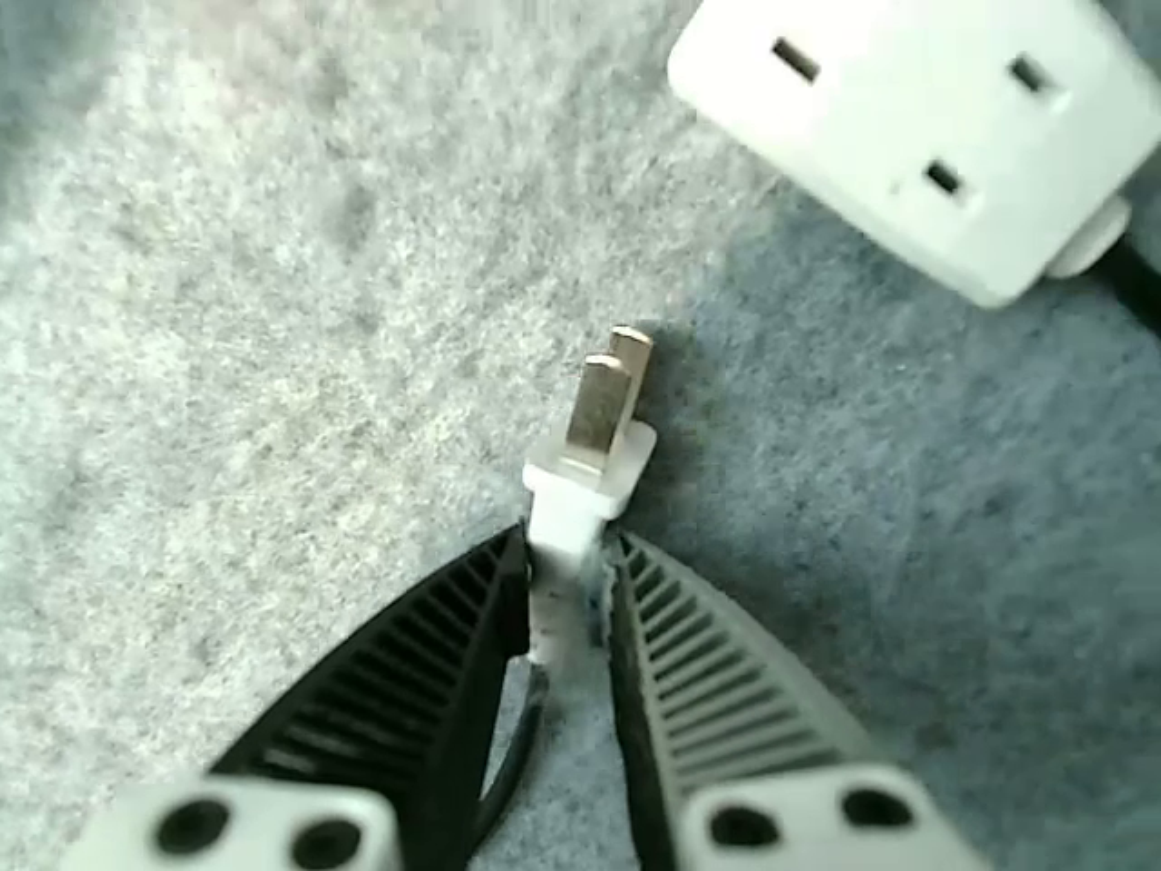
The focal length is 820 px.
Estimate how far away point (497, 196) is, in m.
0.11
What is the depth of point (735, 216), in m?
0.11
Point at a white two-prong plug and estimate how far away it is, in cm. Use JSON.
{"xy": [583, 470], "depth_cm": 11.7}
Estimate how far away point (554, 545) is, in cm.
12.4
